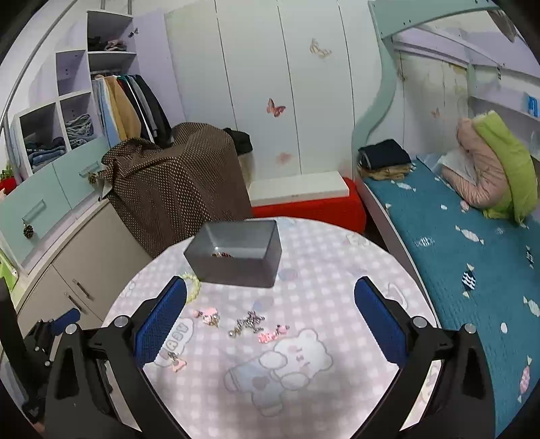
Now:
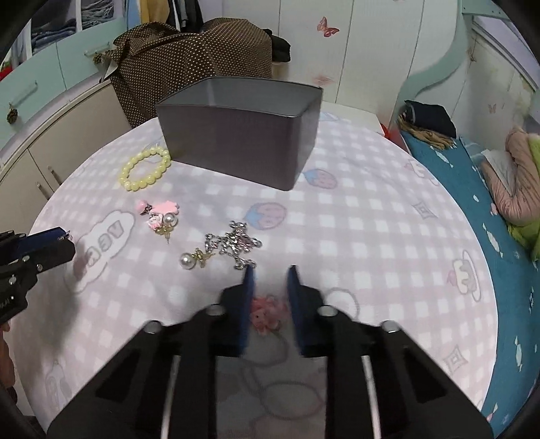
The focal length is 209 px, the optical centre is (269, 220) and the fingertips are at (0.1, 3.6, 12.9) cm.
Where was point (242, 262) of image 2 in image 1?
[256, 329]
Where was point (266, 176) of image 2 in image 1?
[258, 283]
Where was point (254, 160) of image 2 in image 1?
[250, 278]
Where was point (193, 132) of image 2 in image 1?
[212, 269]
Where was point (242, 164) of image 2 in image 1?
[243, 280]
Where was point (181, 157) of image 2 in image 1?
[205, 279]
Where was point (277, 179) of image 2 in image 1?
[264, 283]
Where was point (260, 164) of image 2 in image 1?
[253, 279]
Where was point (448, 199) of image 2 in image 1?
[377, 252]
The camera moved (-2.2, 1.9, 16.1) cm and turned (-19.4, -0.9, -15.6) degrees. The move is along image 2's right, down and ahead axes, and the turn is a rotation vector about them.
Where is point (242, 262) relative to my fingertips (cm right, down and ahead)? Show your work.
Same point in image 1: (256, 329)
Lens distortion: too large to triangulate
Depth by eye ≈ 13.5 cm
Right of the camera = (x − centre x) × depth / focal length = (242 − 269) × 13.5 / 209 = -1.7 cm
Down from the camera = (y − centre y) × depth / focal length = (262 − 220) × 13.5 / 209 = 2.7 cm
Offset = (right, down, depth) − fingertips = (-1.7, 2.7, 13.5) − (0.1, 3.6, 12.9) = (-1.8, -0.9, 0.6) cm
Would closing now pinch that exact spot? maybe
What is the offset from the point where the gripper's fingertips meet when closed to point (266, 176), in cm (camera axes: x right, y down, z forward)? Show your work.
Same point in image 1: (258, 283)
Lens distortion: too large to triangulate
Depth by eye ≈ 17.2 cm
Right of the camera = (x − centre x) × depth / focal length = (266 − 269) × 17.2 / 209 = -0.2 cm
Down from the camera = (y − centre y) × depth / focal length = (176 − 220) × 17.2 / 209 = -3.6 cm
Offset = (right, down, depth) − fingertips = (-0.2, -3.6, 17.2) − (0.1, 3.6, 12.9) = (-0.3, -7.2, 4.3) cm
Would closing now pinch that exact spot? no
